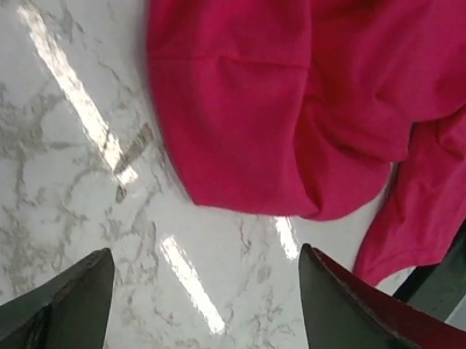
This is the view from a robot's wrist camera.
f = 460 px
distance left right from fingers to the red cloth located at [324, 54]?
Options: 6 centimeters to the left | 6 centimeters to the right
-> 6 centimeters to the right
